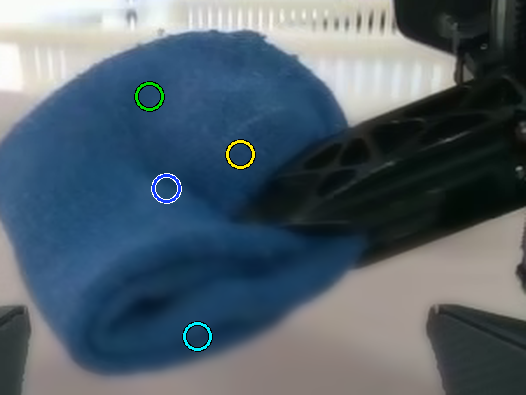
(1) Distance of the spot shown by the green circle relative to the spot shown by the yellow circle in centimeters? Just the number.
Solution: 3.0
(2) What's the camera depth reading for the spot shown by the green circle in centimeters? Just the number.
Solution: 18.2
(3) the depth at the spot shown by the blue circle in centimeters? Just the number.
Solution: 17.2
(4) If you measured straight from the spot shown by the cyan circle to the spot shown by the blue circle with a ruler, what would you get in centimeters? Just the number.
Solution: 3.8
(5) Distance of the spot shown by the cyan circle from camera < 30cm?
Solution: yes
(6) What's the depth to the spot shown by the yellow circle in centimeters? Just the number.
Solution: 17.3
